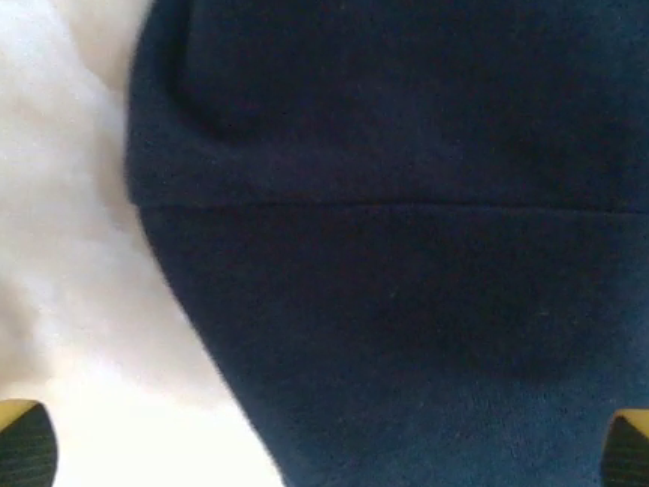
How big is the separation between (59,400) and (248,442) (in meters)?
0.04

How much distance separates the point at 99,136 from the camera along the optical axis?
0.11 meters

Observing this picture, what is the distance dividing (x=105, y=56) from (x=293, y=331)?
2.45 inches

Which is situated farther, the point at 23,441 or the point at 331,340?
the point at 331,340

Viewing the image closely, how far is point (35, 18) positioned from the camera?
4.03 inches

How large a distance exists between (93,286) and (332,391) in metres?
0.05

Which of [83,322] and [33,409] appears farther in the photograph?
[83,322]

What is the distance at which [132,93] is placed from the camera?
0.363 ft

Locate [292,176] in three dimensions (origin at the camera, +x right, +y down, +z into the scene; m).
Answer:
(-0.006, -0.012, 0.108)

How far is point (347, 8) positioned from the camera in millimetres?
109

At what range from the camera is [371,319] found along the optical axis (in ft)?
0.36

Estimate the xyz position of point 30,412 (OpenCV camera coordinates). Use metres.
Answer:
(-0.044, 0.025, 0.089)

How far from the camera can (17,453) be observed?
0.09 metres

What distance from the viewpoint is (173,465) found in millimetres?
124

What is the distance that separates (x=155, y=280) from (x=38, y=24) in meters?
0.05

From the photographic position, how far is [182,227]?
0.11 meters
